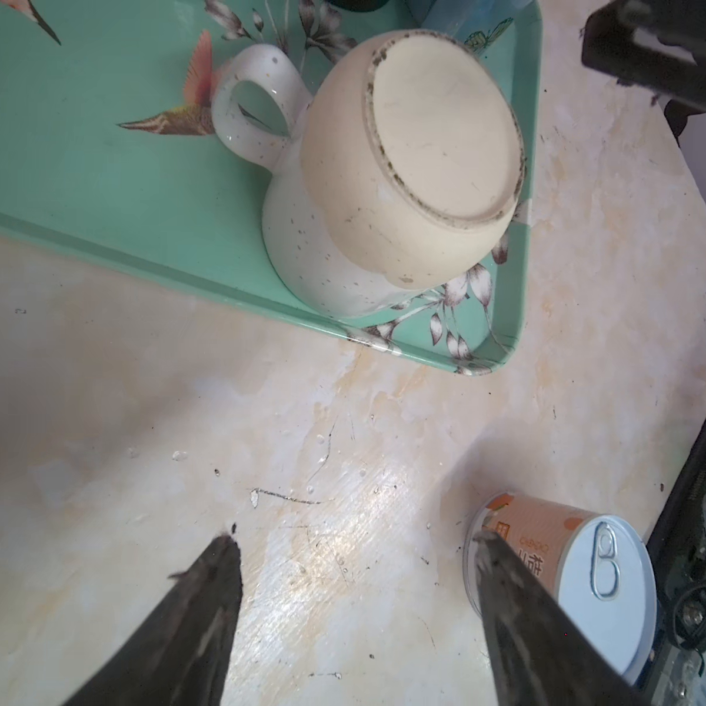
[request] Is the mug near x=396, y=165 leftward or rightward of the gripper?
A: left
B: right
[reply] B
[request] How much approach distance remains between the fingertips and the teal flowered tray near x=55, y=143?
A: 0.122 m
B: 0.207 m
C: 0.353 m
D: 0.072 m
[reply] A
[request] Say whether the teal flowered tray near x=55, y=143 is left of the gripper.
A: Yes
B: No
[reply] A
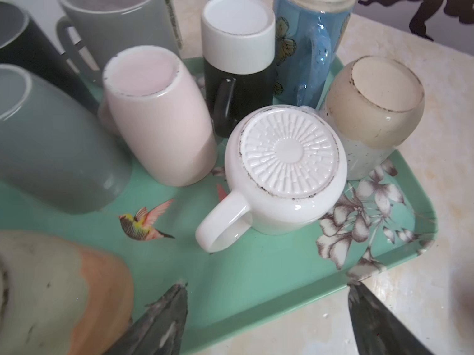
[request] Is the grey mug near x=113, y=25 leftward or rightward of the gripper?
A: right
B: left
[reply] B
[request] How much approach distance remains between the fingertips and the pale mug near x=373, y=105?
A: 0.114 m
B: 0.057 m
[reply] A
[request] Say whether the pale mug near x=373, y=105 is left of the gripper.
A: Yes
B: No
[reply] B
